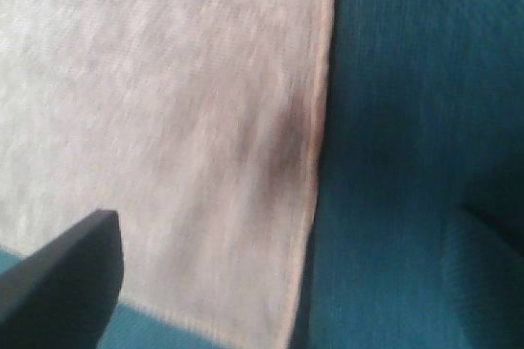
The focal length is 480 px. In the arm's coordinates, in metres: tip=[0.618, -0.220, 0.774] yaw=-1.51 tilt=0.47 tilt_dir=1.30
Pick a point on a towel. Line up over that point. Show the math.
Towel: pixel (146, 96)
Going straight down, the gripper lands at: (315, 206)
Offset right in the picture ≈ -0.062 m
Offset up in the picture ≈ 0.028 m
Picture right, in the arm's axes = (cos(yaw), sin(yaw)) = (cos(-1.51), sin(-1.51)) = (0.061, -0.998)
Picture up, in the arm's axes = (-sin(yaw), cos(yaw)) = (0.998, 0.061)
Move = offset right × picture right + offset up × picture up = -0.062 × (0.061, -0.998) + 0.028 × (0.998, 0.061) = (0.024, 0.064) m
Target = tip + move = (0.618, -0.220) + (0.024, 0.064) = (0.642, -0.156) m
Length of the move = √(0.024² + 0.064²) = 0.068 m
Already lined up (within 0.02 m)? 0.068 ≥ 0.02, so no
